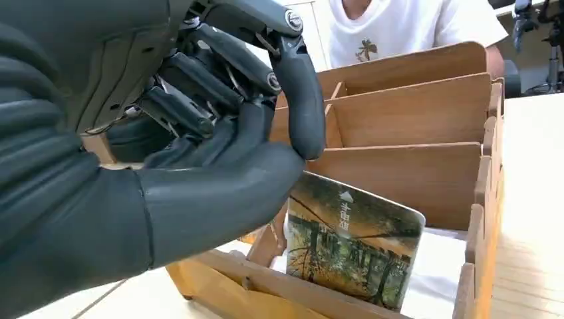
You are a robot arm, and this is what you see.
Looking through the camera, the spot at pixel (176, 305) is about 9.3 inches away.
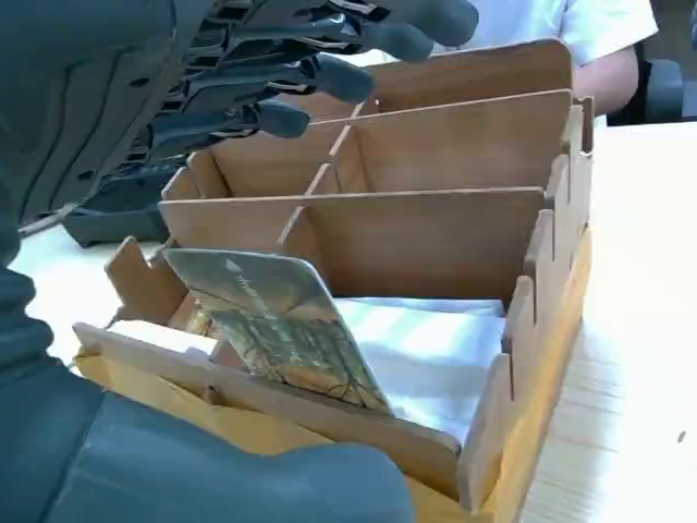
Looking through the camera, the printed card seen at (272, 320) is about 5.0 inches away.
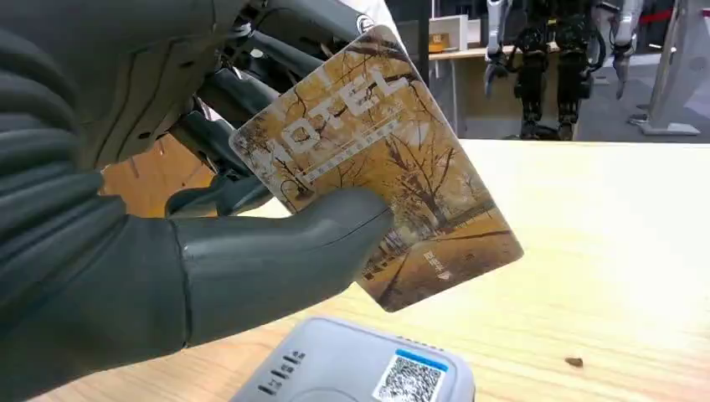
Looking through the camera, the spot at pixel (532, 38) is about 77.5 inches away.
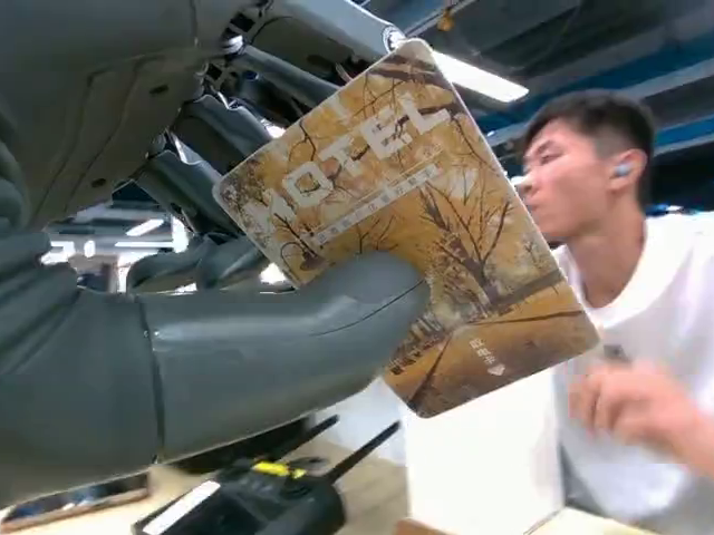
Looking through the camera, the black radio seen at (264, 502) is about 18.4 inches away.
